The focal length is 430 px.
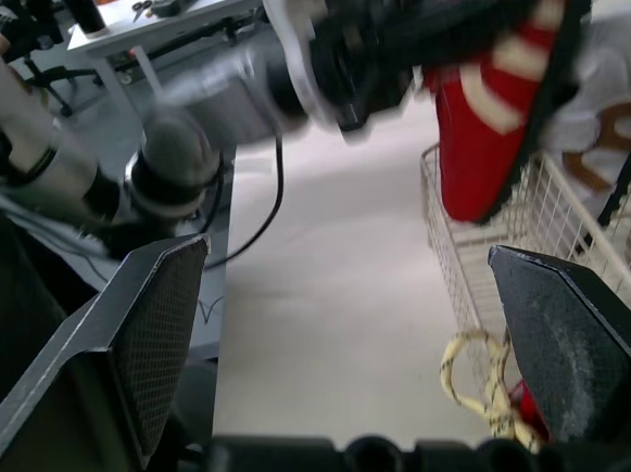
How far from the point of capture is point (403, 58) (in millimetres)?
181

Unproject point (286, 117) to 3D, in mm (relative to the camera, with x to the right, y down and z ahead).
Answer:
(-18, -73, 258)

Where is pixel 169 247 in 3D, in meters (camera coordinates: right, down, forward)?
(-0.029, 0.002, 0.084)

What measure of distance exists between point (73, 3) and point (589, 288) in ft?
4.411

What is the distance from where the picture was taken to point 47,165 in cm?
29.7

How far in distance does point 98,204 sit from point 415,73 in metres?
0.269

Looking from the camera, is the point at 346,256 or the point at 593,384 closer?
the point at 593,384

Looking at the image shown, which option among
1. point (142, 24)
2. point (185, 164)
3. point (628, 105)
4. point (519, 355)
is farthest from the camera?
point (142, 24)

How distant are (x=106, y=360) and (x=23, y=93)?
0.984 feet

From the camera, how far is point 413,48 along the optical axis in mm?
178

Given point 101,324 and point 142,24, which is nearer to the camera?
point 101,324

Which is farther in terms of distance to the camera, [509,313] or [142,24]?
[142,24]

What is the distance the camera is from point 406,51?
0.179 metres

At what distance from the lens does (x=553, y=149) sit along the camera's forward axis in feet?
0.805

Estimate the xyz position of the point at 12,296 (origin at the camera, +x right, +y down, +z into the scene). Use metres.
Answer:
(-0.194, 0.039, 0.269)

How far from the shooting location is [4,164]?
0.917ft

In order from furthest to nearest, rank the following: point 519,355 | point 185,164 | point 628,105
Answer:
point 185,164 > point 628,105 > point 519,355

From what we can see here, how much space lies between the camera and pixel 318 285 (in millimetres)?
396

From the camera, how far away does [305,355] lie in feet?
1.158

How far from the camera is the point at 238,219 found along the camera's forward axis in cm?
47.8

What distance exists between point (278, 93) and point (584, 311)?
21.3 centimetres

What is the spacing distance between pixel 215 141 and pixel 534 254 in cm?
24.1
